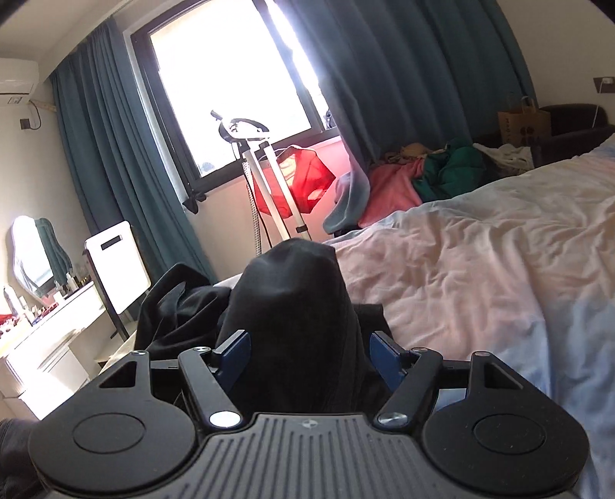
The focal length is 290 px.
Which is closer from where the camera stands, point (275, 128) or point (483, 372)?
point (483, 372)

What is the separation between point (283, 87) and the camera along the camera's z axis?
1.501 metres

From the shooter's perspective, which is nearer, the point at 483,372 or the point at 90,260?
the point at 483,372

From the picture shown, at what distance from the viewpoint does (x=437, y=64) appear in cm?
118.3

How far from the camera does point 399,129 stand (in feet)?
4.449

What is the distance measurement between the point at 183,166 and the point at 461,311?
1828mm

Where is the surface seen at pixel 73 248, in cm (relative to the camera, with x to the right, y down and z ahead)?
(-155.8, -12.6, 140.9)

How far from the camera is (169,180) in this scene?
59.91 inches

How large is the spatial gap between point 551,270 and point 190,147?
190.5cm

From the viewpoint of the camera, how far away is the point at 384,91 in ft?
4.211

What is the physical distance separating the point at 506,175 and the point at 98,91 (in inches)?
95.16

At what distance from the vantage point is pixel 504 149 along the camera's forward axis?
1.073m

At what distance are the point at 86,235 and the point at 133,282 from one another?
84.6 centimetres

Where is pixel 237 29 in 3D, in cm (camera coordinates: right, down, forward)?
(-48.0, -153.3, 134.1)

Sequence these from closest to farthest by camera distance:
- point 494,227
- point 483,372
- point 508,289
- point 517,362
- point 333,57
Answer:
1. point 483,372
2. point 517,362
3. point 508,289
4. point 494,227
5. point 333,57

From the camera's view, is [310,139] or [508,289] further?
[310,139]

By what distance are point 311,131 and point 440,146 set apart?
0.742 m

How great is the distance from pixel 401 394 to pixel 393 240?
1.298ft

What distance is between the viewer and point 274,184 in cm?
122.7

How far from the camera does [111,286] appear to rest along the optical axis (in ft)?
3.425

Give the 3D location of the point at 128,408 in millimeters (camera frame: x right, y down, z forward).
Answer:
(-47, 36, 56)

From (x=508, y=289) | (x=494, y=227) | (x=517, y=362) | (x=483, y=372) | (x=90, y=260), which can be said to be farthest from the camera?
(x=90, y=260)

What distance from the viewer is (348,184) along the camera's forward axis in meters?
1.248
